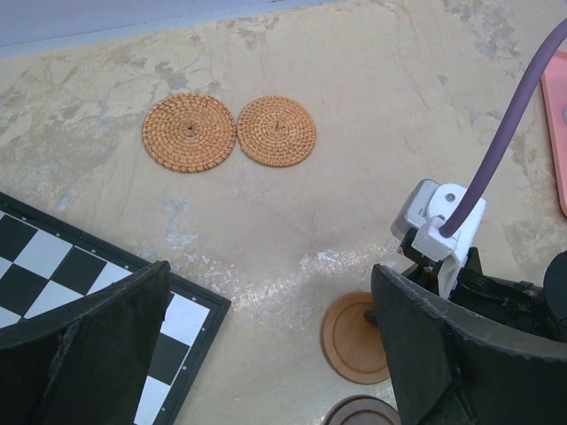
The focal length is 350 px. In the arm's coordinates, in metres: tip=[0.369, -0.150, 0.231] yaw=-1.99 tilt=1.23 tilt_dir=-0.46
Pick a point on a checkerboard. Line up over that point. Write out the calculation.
Checkerboard: at (54, 265)
Going straight down, the gripper lands at: (251, 320)
Error right in the picture ~ -0.183 m
Error up in the picture ~ 0.043 m
Picture right, in the arm's axes = (cos(yaw), sin(yaw)) = (cos(-1.99), sin(-1.99)) = (-0.407, -0.913)
Picture up, in the arm's axes = (-sin(yaw), cos(yaw)) = (0.913, -0.407)
Move = error right * picture right + error up * picture up = -0.183 * (-0.407, -0.913) + 0.043 * (0.913, -0.407) = (0.114, 0.150) m
Goal = tip + move = (0.369, -0.150) + (0.114, 0.150) = (0.483, 0.000) m
Length of the move = sqrt(0.114**2 + 0.150**2) = 0.188 m
Already lined up (within 0.02 m)? 0.188 >= 0.02, so no
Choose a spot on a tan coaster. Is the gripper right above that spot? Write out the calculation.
Tan coaster: at (190, 128)
Going straight down, the gripper lands at: (251, 320)
Error right in the picture ~ -0.081 m
Error up in the picture ~ 0.214 m
Picture right, in the arm's axes = (cos(yaw), sin(yaw)) = (cos(-1.99), sin(-1.99)) = (-0.407, -0.913)
Picture up, in the arm's axes = (-sin(yaw), cos(yaw)) = (0.913, -0.407)
Move = error right * picture right + error up * picture up = -0.081 * (-0.407, -0.913) + 0.214 * (0.913, -0.407) = (0.228, -0.013) m
Goal = tip + move = (0.369, -0.150) + (0.228, -0.013) = (0.597, -0.163) m
Length of the move = sqrt(0.228**2 + (-0.013)**2) = 0.228 m
Lined up (within 0.02 m)? 0.228 >= 0.02, so no
